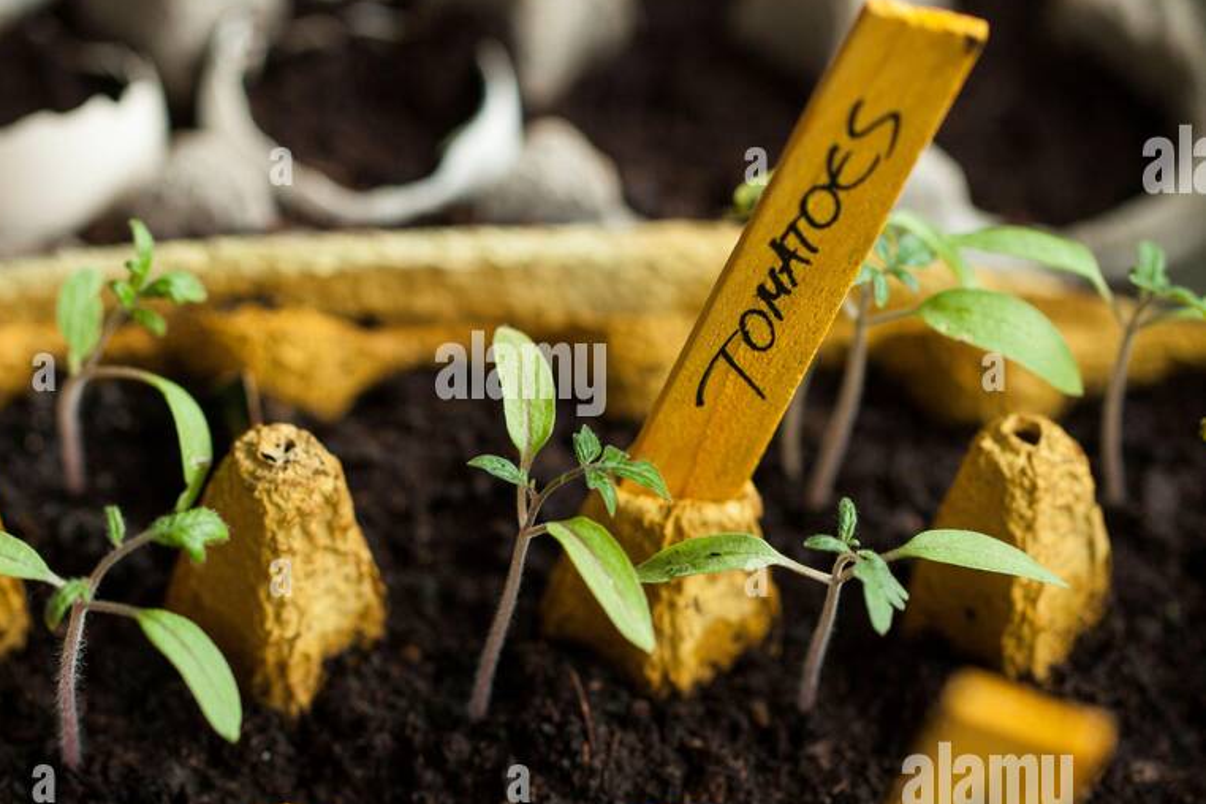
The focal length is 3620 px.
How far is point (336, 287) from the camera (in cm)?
47.1
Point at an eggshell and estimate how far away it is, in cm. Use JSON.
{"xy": [26, 152], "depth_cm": 49.3}
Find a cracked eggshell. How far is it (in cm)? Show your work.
Location: (369, 204)
Opposite edges: (200, 108), (513, 162)
Size in pixels = √((513 − 200)² + (162 − 108)²) = 318 px
Physical size ≈ 4.5 cm
Distance from the camera = focal length × physical size / size in pixels = 3620 × 4.5 / 318 = 51.2 cm
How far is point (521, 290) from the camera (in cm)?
47.1
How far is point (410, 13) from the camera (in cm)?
54.3
